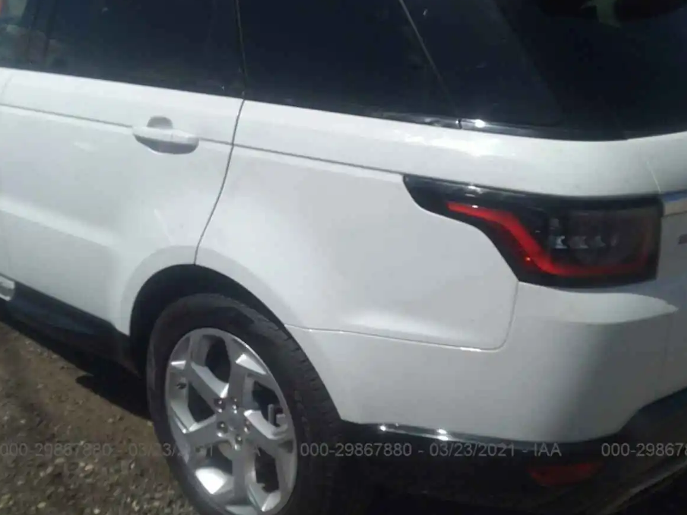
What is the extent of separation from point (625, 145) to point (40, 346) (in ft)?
9.32

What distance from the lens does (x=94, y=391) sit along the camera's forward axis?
375cm

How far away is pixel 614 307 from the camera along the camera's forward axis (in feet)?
6.86

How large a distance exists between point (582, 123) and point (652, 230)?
279mm

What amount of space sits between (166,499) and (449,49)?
5.72ft

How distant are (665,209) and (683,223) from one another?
3.4 inches

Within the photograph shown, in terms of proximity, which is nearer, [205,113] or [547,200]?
[547,200]

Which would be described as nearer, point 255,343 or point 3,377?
point 255,343

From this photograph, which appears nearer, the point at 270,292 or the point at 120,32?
the point at 270,292

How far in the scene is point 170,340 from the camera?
112 inches

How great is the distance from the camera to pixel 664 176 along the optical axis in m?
2.12

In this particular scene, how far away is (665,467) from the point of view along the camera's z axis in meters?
2.39

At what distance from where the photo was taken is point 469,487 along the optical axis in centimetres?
232

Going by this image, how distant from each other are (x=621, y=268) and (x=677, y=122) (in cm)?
43

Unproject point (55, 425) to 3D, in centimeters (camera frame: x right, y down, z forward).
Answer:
(-108, 63, 347)

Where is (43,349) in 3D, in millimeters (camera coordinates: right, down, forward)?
(-1312, 403, 4044)

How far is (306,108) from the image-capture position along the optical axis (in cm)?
242

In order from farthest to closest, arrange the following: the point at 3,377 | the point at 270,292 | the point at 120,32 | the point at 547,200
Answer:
the point at 3,377 > the point at 120,32 > the point at 270,292 > the point at 547,200

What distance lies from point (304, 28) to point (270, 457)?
1.23 m

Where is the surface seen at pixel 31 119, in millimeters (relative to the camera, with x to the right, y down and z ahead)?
(-1078, -476, 3169)

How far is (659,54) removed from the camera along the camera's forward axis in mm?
2417

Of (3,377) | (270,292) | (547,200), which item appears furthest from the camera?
(3,377)

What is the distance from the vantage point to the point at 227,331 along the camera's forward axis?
2615 mm
